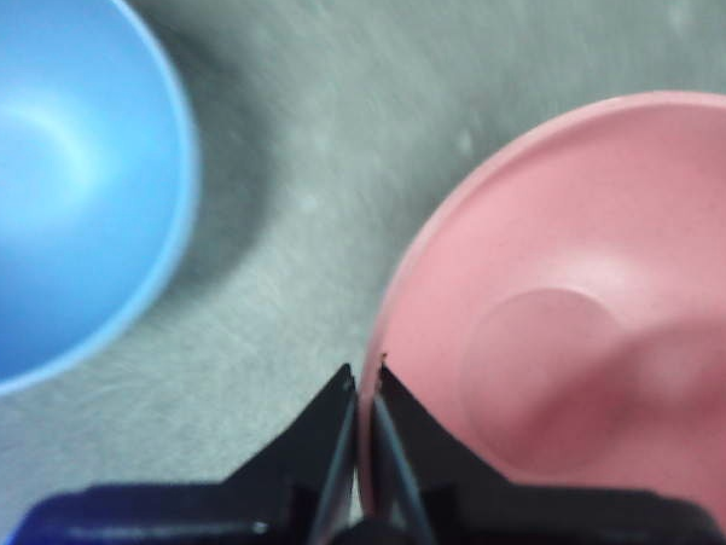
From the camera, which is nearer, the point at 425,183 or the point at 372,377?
the point at 372,377

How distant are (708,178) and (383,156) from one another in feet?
0.492

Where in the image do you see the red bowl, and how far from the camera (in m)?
(571, 312), 0.180 m

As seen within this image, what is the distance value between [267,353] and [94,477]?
8.8 centimetres

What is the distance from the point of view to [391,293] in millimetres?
116

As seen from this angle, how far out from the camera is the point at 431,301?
0.157m

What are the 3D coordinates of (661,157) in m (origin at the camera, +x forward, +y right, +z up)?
(0.145, 0.079, 0.030)

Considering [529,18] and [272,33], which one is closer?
[272,33]

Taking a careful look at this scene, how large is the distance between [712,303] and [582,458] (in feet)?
0.204

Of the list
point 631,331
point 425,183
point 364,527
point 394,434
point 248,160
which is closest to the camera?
point 364,527

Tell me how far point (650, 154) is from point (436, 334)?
7.5 cm

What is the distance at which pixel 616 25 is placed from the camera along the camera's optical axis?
30.1 cm

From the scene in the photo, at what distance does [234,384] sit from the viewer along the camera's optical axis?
249mm

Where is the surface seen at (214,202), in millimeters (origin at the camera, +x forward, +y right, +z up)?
(249, -68, 32)

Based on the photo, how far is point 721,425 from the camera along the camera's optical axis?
0.165 m

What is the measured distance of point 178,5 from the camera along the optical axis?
247 millimetres

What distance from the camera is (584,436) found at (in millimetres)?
176

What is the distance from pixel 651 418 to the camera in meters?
0.174
